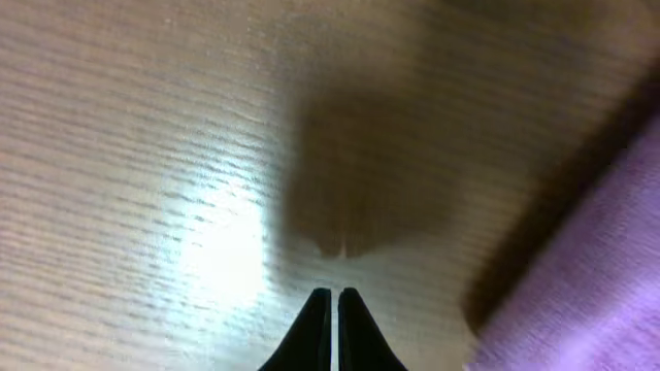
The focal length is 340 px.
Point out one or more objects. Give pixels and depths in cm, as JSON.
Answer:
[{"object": "cloth", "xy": [597, 268], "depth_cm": 10.8}]

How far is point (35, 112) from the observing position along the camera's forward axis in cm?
10.0

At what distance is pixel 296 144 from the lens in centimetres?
10.3

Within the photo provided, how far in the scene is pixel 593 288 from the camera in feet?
0.357

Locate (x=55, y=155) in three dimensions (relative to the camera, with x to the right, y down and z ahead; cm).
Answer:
(-8.6, -1.0, 10.3)

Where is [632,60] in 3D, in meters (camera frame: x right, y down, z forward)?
(0.088, -0.037, 0.097)

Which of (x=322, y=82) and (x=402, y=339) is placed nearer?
(x=322, y=82)

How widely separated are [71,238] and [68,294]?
2.2cm

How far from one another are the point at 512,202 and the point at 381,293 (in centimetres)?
5.3

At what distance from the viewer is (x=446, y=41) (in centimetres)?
9.5

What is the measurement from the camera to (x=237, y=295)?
0.379 ft

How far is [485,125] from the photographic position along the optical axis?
10.1 cm

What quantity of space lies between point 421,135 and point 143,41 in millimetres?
85

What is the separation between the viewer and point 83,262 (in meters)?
0.112

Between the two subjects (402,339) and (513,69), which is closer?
(513,69)

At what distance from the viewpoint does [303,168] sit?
104 mm

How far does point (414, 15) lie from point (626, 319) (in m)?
0.122
